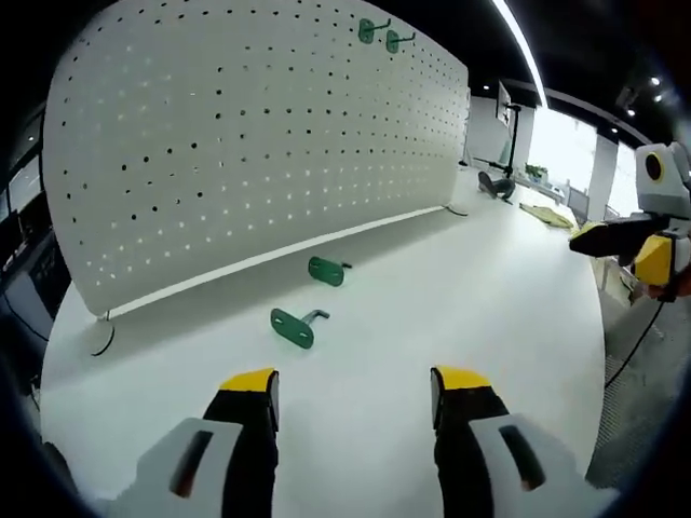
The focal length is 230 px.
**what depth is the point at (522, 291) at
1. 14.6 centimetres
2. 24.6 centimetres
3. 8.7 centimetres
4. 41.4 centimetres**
2

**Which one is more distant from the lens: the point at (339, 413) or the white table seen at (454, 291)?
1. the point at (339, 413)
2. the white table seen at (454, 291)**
2

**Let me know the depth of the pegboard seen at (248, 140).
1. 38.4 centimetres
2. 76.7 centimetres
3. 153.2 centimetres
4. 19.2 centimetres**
4

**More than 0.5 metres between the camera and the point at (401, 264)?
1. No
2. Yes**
1

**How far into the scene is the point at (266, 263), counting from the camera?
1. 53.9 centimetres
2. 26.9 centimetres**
2

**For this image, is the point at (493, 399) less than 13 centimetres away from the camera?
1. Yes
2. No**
1

